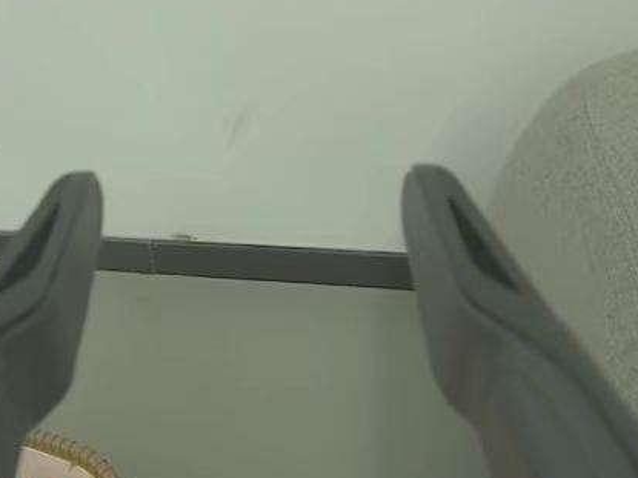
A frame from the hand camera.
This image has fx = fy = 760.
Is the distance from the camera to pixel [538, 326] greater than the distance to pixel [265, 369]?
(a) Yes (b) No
b

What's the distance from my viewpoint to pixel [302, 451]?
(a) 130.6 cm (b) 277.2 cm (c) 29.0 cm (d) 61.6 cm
d

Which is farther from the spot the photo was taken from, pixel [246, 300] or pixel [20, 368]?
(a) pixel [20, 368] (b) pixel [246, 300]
b

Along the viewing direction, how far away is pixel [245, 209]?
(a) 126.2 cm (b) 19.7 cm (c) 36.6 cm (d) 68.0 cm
d

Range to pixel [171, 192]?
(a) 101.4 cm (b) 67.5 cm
b

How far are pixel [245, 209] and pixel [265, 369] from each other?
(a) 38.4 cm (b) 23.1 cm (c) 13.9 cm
c

